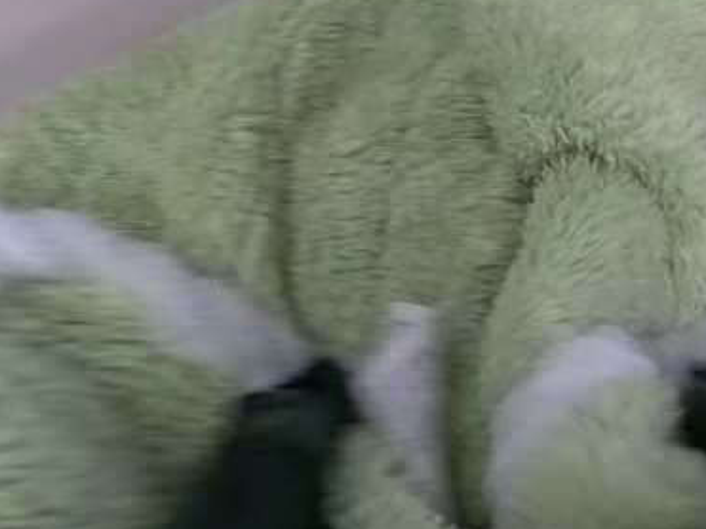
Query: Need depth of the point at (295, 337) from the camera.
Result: about 9.6 centimeters
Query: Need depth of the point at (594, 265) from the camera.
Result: about 8.9 centimeters
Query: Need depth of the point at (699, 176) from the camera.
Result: about 9.1 centimeters
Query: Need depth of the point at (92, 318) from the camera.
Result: about 8.8 centimeters
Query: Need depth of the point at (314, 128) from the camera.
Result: about 10.9 centimeters
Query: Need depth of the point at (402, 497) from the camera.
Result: about 7.3 centimeters
